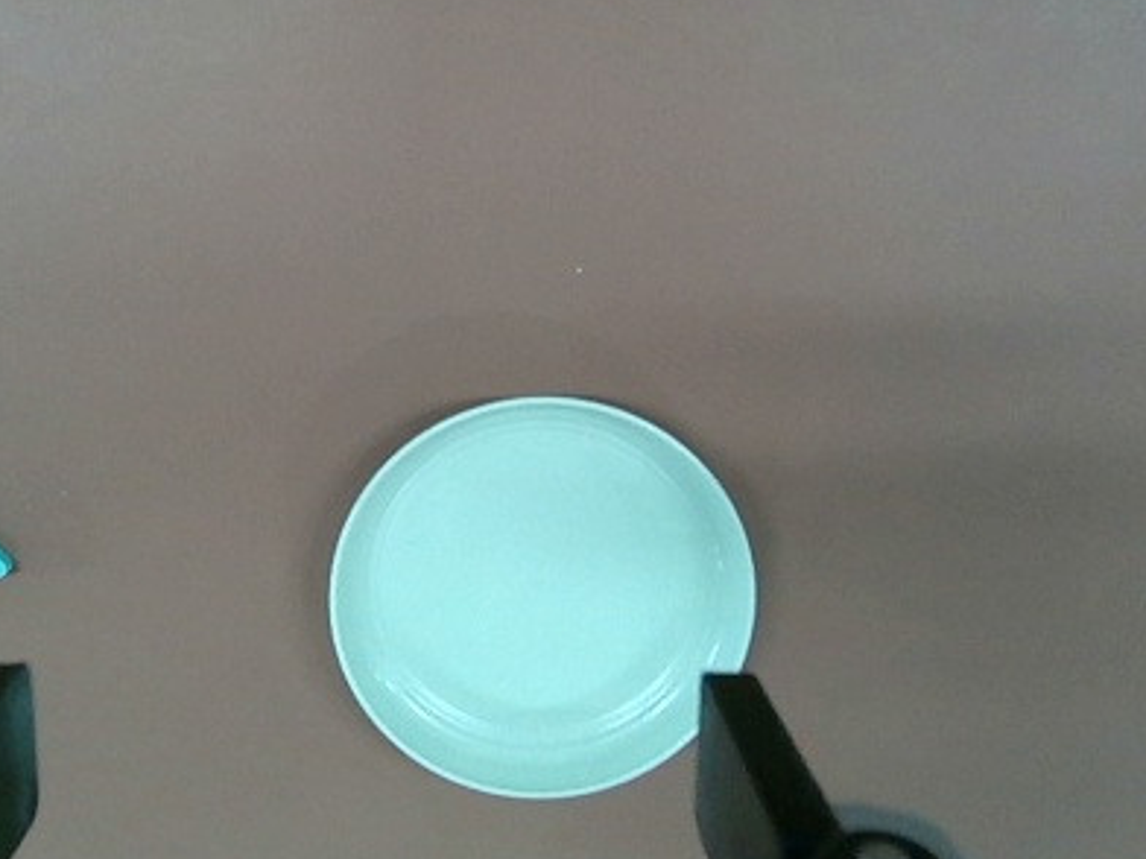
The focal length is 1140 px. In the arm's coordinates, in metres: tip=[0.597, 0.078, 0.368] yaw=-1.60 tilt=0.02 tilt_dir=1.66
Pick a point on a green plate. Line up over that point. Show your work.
Green plate: pixel (545, 571)
Going straight down, the gripper lands at: (440, 318)
Offset right in the picture: about 0.049 m
Offset up in the picture: about -0.124 m
Picture right, in the arm's axes = (cos(yaw), sin(yaw)) = (cos(-1.60), sin(-1.60)) = (-0.029, -1.000)
Picture up, in the arm's axes = (-sin(yaw), cos(yaw)) = (1.000, -0.029)
Move = offset right * picture right + offset up * picture up = 0.049 * (-0.029, -1.000) + (-0.124) * (1.000, -0.029) = (-0.125, -0.045) m
Target = tip + move = (0.597, 0.078) + (-0.125, -0.045) = (0.472, 0.033) m
Distance to move = sqrt((-0.125)^2 + (-0.045)^2) = 0.133 m
Lined up already (within 0.02 m)? 0.133 >= 0.02, so no
